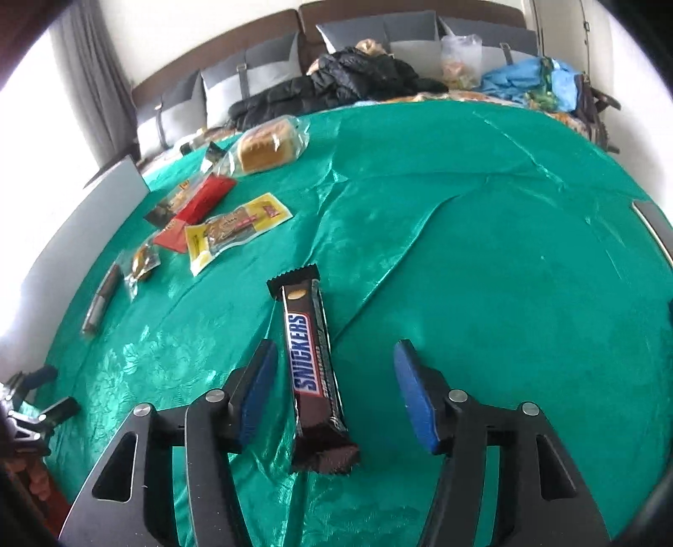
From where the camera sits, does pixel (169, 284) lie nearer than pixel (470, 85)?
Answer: yes
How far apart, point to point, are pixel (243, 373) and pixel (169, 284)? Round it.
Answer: around 0.17 m
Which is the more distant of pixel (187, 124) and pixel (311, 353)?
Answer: pixel (187, 124)
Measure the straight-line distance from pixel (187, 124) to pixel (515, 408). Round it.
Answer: around 1.66 m
